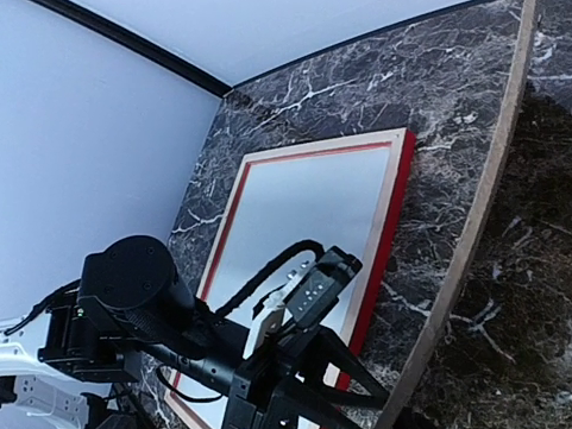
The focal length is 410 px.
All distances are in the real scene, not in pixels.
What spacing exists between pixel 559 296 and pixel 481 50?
0.282 meters

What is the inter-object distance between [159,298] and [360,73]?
1.471 feet

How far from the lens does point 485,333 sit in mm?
295

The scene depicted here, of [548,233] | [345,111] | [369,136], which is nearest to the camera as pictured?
[548,233]

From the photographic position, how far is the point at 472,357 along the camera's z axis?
0.296 m

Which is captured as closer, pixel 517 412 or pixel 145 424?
pixel 517 412

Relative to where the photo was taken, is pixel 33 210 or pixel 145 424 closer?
pixel 145 424

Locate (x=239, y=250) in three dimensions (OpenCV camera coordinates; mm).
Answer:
(-71, 54, 616)

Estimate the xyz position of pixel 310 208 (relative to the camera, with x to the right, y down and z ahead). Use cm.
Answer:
(3.2, -0.8, 52.2)

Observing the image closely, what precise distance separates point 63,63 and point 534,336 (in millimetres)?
936

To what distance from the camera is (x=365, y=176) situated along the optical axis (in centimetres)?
46.4

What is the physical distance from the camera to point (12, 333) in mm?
302

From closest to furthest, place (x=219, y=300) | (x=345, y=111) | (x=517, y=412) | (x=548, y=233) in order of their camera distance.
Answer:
(x=517, y=412) < (x=548, y=233) < (x=345, y=111) < (x=219, y=300)

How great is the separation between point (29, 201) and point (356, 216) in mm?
668

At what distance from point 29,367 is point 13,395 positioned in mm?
184

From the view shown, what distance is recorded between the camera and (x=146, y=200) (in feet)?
2.906

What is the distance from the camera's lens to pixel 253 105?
0.788 metres

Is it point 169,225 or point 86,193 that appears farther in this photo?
point 169,225

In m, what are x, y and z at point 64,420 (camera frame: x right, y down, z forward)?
(-0.345, 0.321, 0.516)

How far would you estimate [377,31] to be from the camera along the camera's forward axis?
22.72 inches

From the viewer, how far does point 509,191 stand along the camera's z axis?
12.75 inches

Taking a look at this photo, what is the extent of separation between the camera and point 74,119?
2.561 feet

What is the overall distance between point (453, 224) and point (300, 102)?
0.373 m
